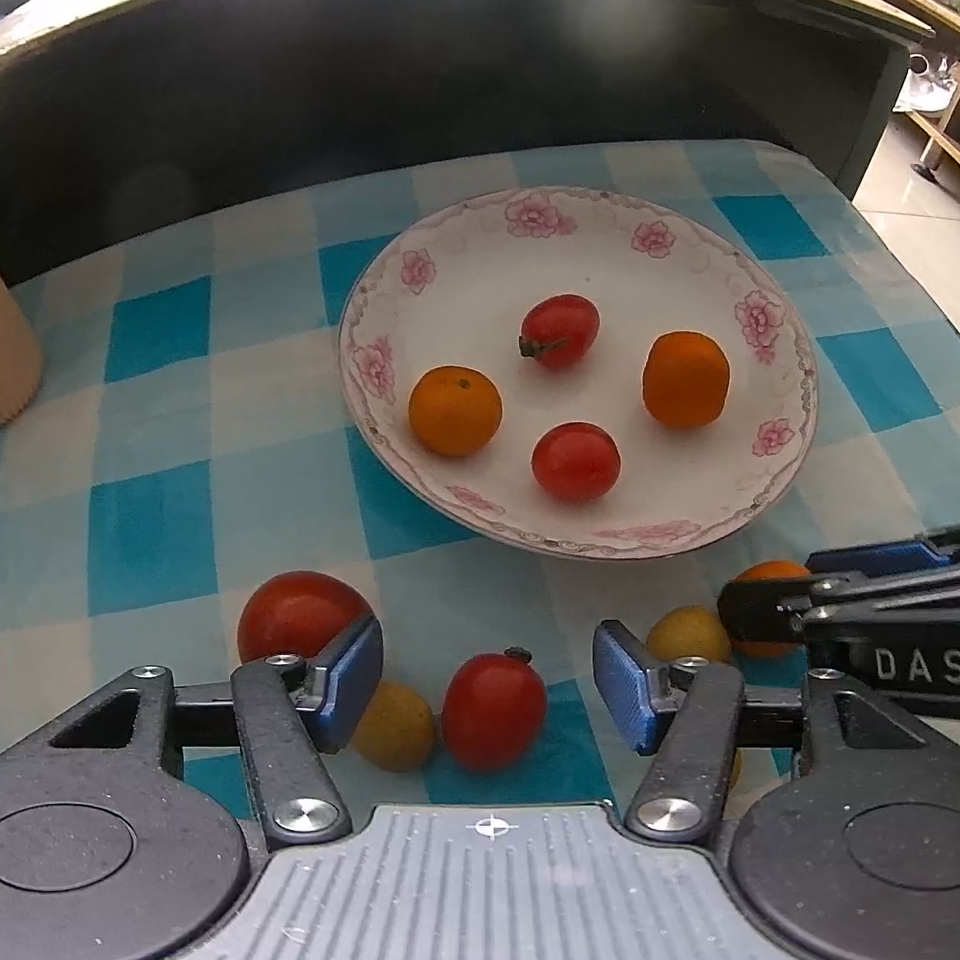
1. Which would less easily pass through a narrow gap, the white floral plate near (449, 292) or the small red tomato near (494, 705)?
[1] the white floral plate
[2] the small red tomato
[1]
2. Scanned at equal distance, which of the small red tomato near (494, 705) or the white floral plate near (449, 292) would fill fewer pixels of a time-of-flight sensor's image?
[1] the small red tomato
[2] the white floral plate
[1]
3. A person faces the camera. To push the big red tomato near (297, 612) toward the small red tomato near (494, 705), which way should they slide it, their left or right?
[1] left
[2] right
[1]
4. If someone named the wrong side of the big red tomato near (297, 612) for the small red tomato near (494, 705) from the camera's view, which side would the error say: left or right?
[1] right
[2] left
[2]
